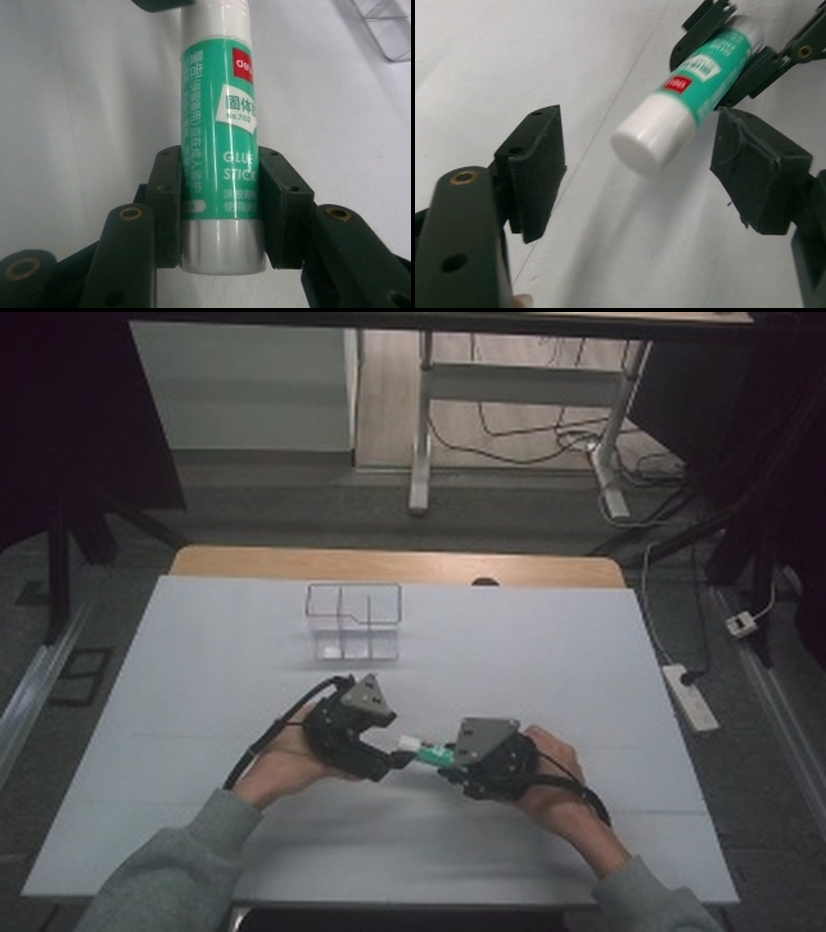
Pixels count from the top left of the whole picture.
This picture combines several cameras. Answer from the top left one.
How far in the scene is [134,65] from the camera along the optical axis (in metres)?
0.151

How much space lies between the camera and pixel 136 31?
0.159m

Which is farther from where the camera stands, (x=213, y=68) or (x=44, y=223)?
(x=44, y=223)

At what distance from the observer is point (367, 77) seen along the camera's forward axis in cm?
21.3

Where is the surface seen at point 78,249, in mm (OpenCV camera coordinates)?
(-52, 39, 112)

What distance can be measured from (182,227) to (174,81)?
0.103 metres

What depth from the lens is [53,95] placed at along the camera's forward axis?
0.130 metres

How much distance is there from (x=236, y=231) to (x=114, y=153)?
0.083m

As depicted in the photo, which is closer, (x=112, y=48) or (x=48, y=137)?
(x=48, y=137)

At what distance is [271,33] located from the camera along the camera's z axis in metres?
0.196

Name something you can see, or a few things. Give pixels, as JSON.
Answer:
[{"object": "clear box", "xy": [408, 25]}]

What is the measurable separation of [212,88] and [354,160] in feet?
0.453

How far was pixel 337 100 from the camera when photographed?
0.193 m

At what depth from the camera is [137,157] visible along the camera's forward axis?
134mm

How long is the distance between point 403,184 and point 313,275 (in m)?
0.157

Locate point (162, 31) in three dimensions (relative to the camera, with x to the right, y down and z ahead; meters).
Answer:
(-0.026, -0.073, 0.165)

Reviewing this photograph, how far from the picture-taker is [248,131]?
76mm

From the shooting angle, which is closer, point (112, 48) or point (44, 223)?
point (44, 223)
